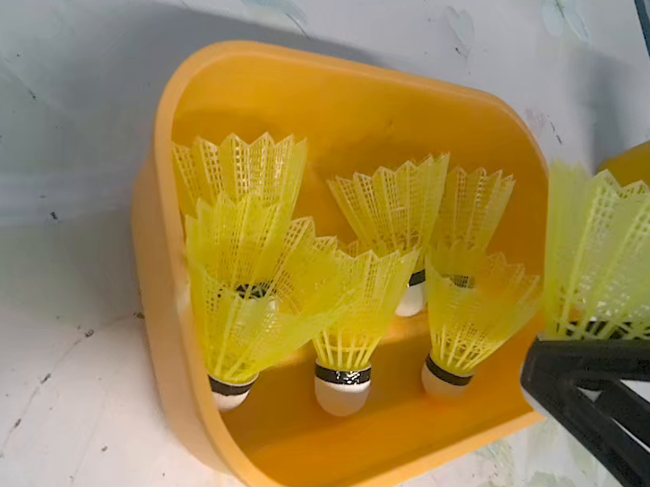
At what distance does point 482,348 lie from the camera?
0.279 metres

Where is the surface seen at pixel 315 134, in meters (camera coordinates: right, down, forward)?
(-0.006, -0.050, 0.280)

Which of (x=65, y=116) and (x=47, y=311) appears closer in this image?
(x=47, y=311)

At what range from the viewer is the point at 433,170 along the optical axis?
271 mm

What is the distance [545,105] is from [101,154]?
15.82 inches

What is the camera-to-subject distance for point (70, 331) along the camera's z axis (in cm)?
20.8

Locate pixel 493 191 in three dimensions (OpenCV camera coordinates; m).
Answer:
(0.093, -0.025, 0.306)

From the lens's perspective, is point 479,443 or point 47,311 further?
point 479,443

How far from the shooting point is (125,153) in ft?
0.796

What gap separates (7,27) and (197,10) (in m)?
0.094

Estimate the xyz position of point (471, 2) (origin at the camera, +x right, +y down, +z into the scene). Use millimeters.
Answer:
(120, -185, 468)

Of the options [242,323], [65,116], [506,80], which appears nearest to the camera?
[242,323]

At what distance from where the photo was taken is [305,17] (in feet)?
1.116

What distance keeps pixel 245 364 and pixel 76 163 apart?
4.28 inches

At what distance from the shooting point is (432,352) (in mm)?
298

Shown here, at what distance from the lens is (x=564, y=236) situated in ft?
0.555

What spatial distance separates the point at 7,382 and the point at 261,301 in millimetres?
97

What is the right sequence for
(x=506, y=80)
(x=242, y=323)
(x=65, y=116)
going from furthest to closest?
(x=506, y=80)
(x=65, y=116)
(x=242, y=323)

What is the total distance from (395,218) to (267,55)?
0.104 meters

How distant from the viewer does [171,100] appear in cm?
18.7

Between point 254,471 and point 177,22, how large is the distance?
0.212m

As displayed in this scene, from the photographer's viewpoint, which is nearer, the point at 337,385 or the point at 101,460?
the point at 101,460

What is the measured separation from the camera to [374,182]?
0.271 metres
